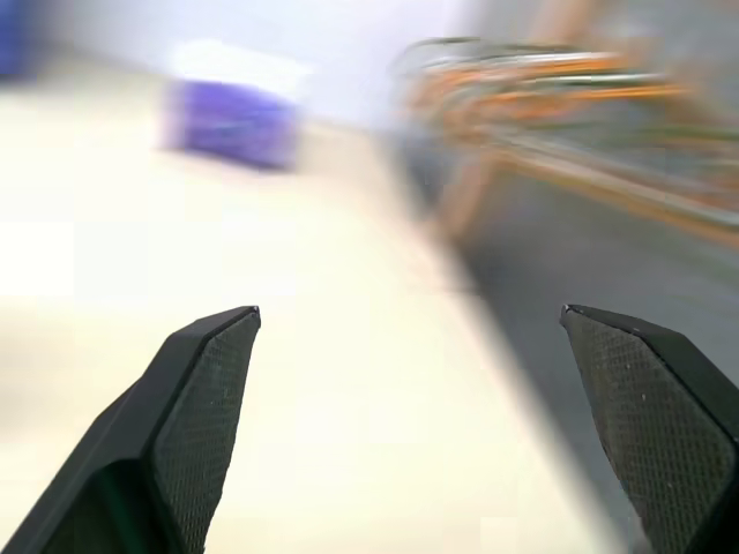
Prompt: Work out how far the point at (221, 365) is from the camera's viewpoint.
A: 51 mm B: 81 mm C: 127 mm D: 200 mm
Response: B

Prompt: By how much does the camera's distance to the point at (208, 142) exceed its distance to the point at (613, 328)?
A: 382 mm B: 724 mm
Response: A

Prompt: How far is the point at (673, 426) from where the picture was taken?
A: 9 mm B: 18 mm C: 67 mm D: 35 mm
Response: C

Prompt: Camera-to-point at (594, 409) range?
A: 162 mm B: 92 mm
Response: B

Prompt: So how far away from us is the point at (684, 394) in this picture?
A: 66 mm B: 119 mm
Response: A

Prompt: So is the point at (142, 395) further from the camera than 100 mm, would you say?
A: No B: Yes
Response: A

